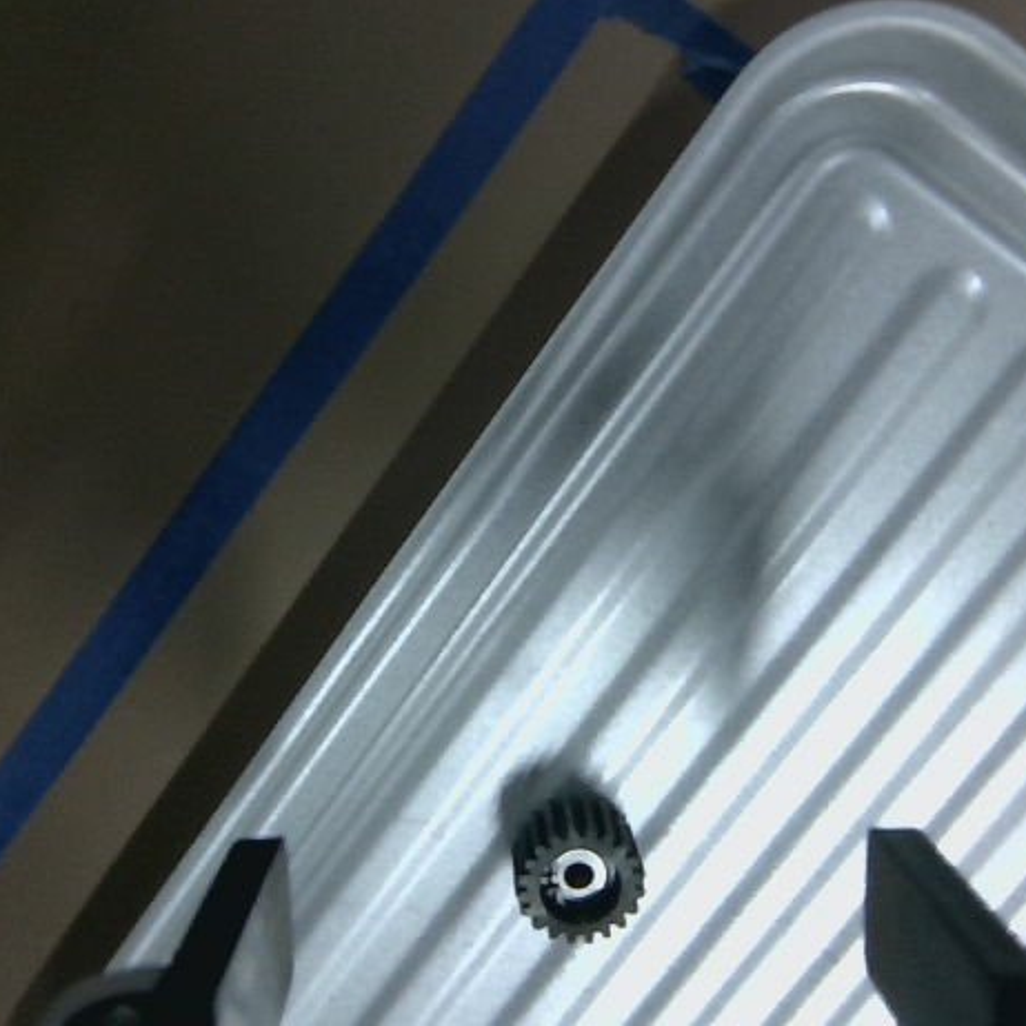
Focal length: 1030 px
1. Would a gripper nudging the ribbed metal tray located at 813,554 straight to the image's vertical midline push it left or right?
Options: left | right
left
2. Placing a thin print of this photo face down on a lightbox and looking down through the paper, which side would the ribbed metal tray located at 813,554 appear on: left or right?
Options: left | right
left
